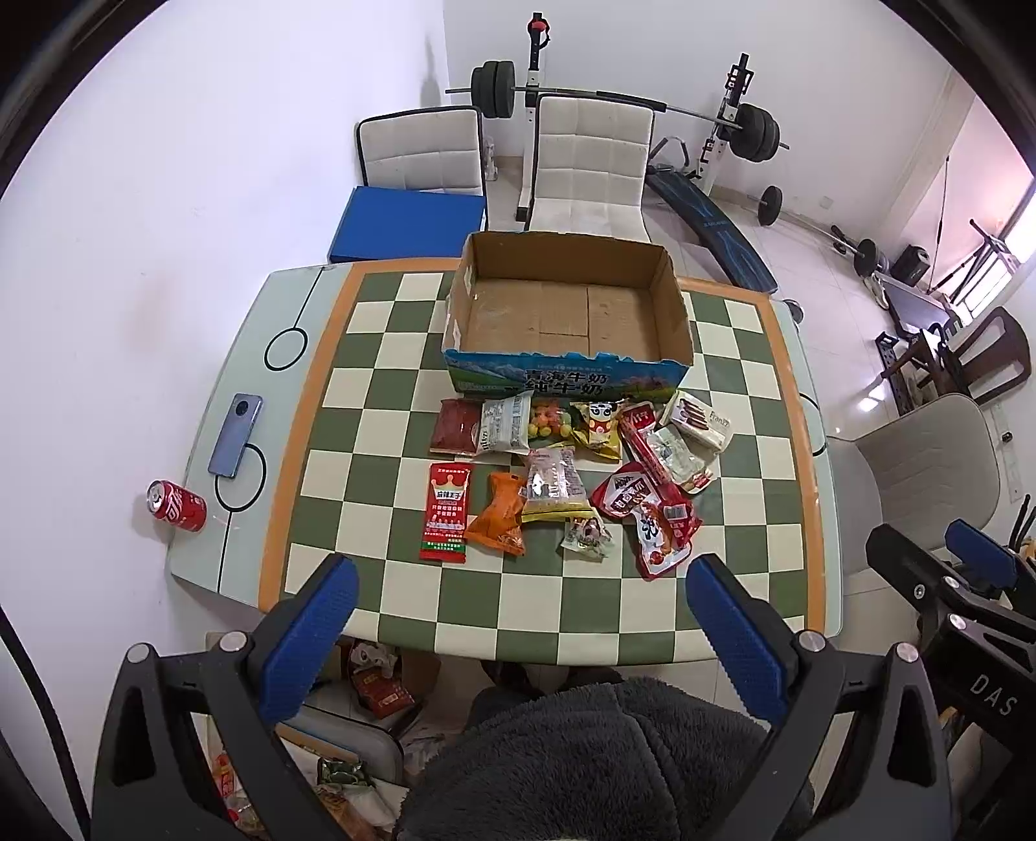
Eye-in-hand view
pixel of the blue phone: (236, 435)
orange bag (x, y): (500, 523)
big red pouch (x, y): (651, 517)
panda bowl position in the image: Can't see any panda bowl
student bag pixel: Can't see any student bag
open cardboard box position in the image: (570, 310)
